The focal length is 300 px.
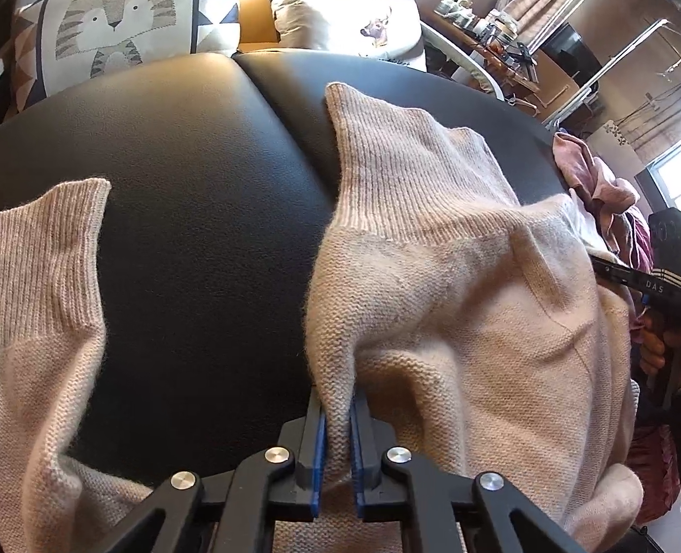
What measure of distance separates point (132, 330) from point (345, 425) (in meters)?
0.114

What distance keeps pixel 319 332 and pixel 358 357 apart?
2.0 cm

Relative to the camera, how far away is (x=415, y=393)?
118mm

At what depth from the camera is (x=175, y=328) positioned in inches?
5.24

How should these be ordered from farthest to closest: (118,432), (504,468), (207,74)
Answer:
(207,74) > (504,468) > (118,432)

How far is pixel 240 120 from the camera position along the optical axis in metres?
0.209

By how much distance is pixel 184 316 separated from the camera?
0.450 feet

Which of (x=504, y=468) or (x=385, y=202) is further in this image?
(x=385, y=202)

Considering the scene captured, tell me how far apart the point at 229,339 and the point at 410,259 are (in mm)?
99

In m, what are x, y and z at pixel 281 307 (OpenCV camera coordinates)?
(-0.031, 0.016, 0.154)

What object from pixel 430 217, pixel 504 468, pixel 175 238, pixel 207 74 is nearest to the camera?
pixel 504 468

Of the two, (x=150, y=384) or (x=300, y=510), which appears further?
(x=150, y=384)

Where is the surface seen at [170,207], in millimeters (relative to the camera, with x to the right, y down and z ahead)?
(-103, -45, 160)

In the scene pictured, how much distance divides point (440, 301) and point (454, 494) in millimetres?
103

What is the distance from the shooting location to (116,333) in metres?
0.119

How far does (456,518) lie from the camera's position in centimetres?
5.8

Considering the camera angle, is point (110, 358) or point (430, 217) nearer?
point (110, 358)

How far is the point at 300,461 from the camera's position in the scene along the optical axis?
7.2cm

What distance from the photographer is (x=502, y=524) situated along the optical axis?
4.4 cm

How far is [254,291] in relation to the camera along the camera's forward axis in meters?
0.154

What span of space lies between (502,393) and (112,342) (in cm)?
21.2

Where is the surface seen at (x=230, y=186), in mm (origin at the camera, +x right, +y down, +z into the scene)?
(-70, -59, 178)

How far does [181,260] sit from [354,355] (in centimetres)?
10.7
